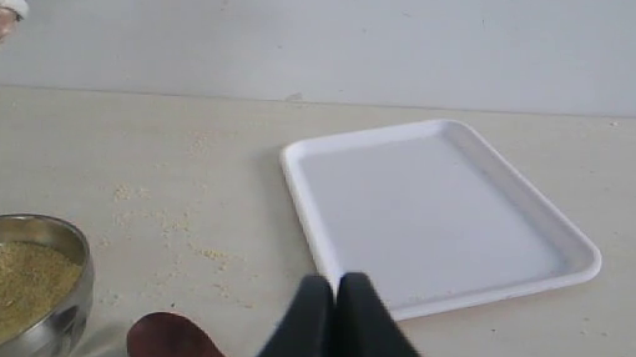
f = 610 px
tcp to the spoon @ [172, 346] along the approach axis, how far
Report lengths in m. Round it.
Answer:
0.21m
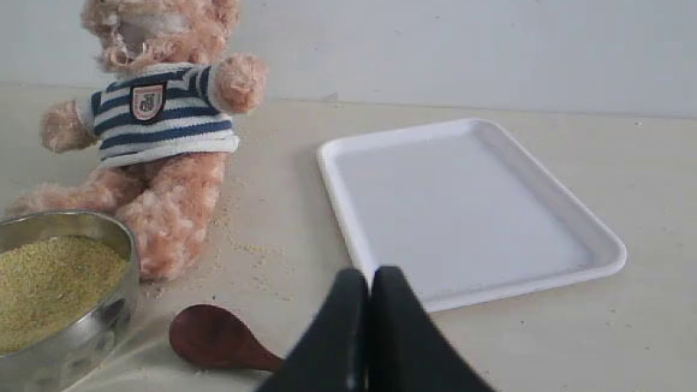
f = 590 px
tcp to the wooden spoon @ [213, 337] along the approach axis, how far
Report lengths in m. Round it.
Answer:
0.21m
